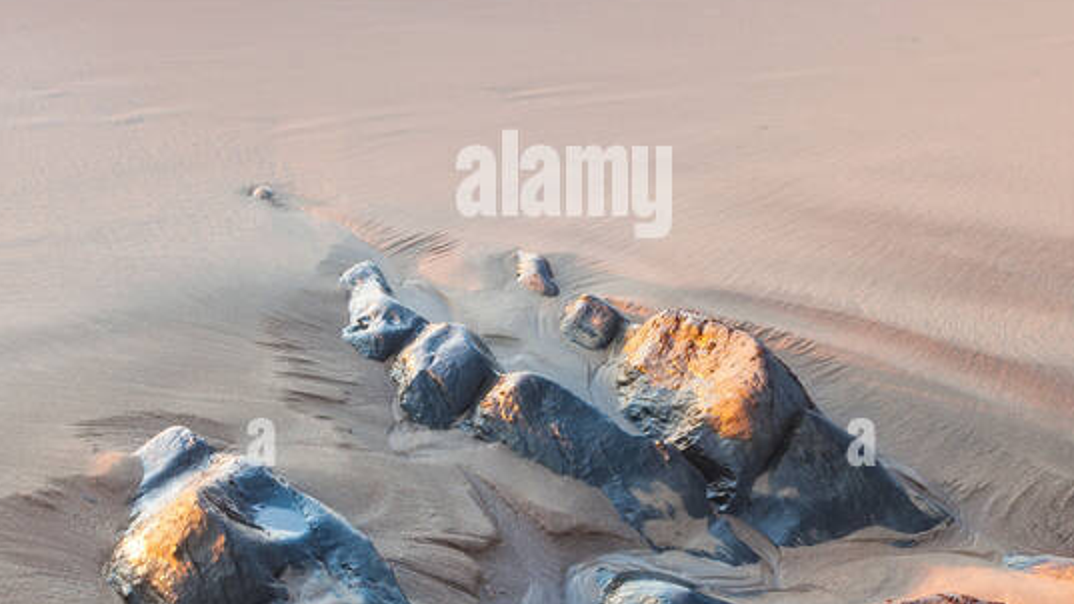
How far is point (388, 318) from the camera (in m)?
4.15
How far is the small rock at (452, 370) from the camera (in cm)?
373.6
